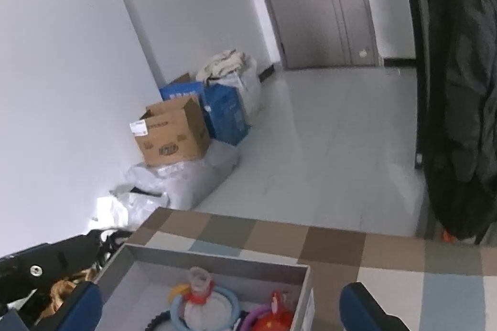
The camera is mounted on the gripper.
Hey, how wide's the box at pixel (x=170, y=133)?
29.0 cm
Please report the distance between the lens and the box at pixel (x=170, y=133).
112.7 cm
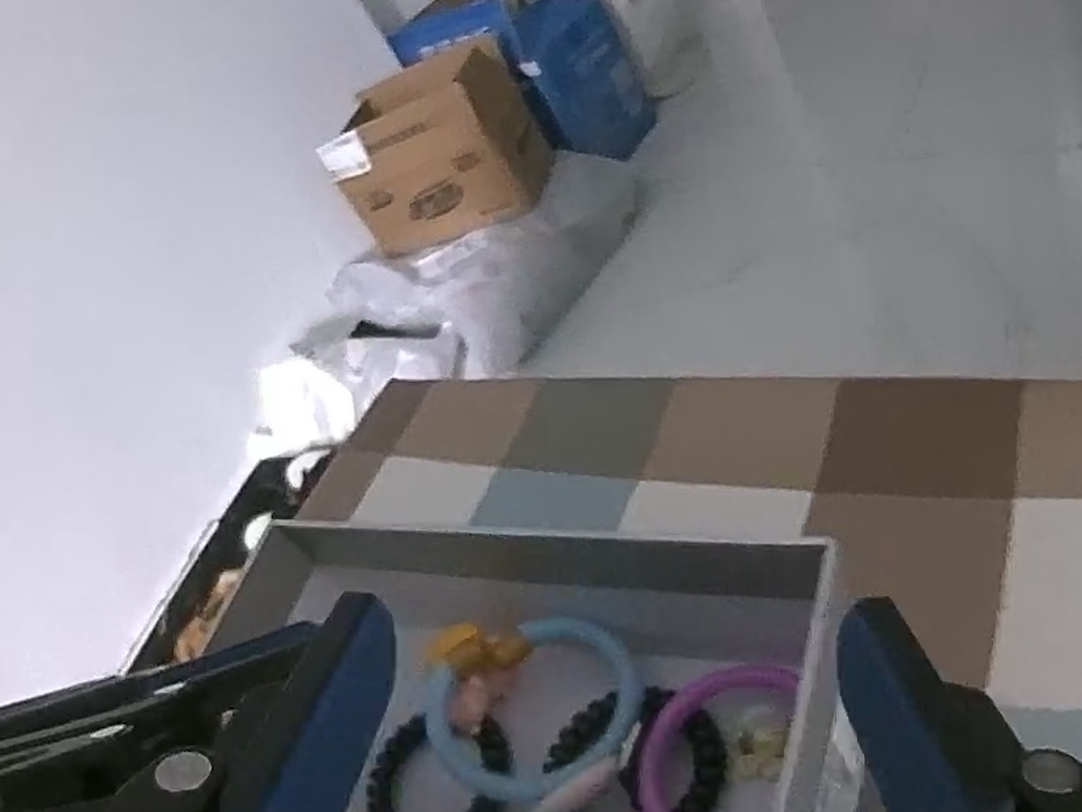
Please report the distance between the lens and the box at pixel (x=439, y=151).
104.8 cm
